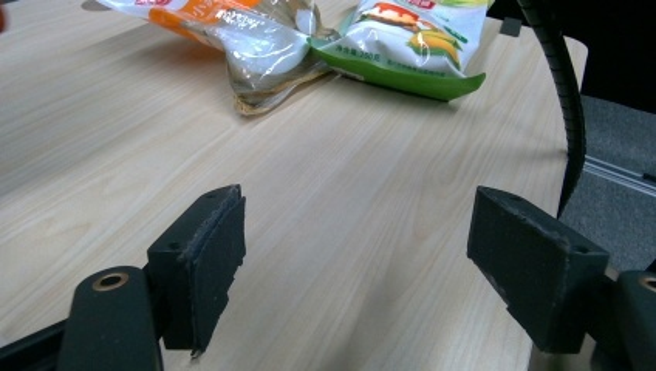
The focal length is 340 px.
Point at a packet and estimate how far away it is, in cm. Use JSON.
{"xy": [404, 50], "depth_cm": 25.9}
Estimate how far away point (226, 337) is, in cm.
15.8
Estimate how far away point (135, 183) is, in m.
0.22
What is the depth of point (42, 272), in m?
0.18
